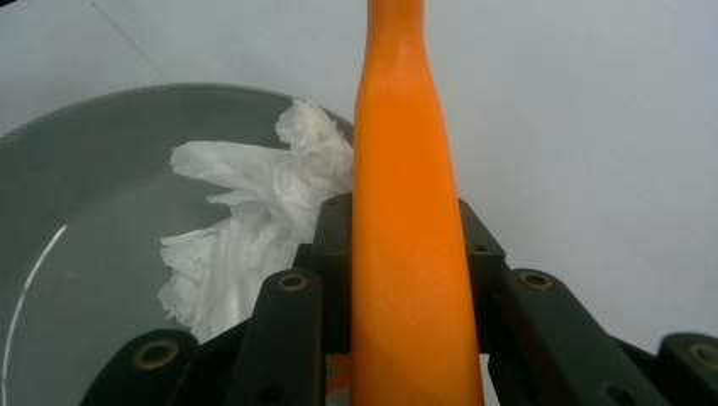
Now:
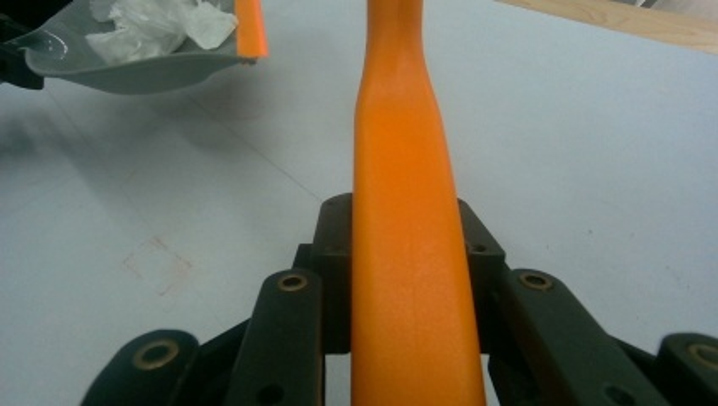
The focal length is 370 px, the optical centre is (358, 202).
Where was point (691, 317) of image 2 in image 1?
out of view
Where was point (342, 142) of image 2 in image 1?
hidden
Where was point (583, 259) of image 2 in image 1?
out of view
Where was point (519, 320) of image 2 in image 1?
on the gripper
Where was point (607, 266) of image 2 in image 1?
out of view
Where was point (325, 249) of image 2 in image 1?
on the gripper
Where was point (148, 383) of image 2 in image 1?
on the gripper
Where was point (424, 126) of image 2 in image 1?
moved
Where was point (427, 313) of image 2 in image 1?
moved
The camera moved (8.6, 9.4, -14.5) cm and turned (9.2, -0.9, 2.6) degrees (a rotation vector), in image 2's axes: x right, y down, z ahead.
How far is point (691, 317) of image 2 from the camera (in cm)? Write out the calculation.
Same point in image 1: out of view, so can't triangulate
Depth ≈ 16.9 cm
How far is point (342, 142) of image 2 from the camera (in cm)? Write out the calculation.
Same point in image 1: hidden, so can't triangulate
Depth ≈ 27.7 cm
